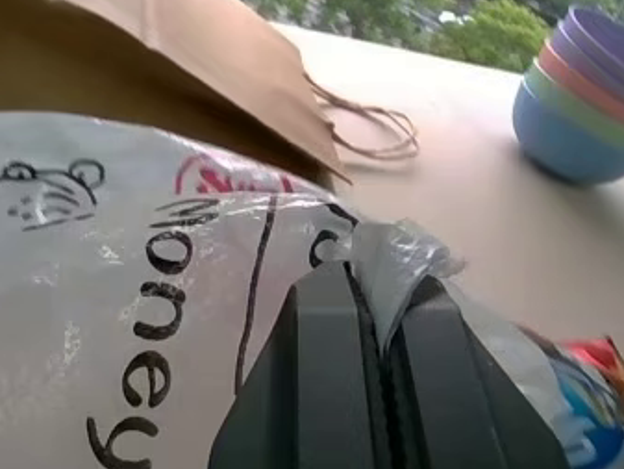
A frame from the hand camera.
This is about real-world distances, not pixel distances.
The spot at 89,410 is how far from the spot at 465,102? roughly 66.3 centimetres
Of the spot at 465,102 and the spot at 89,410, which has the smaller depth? the spot at 89,410
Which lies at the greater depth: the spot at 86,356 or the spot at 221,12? the spot at 221,12
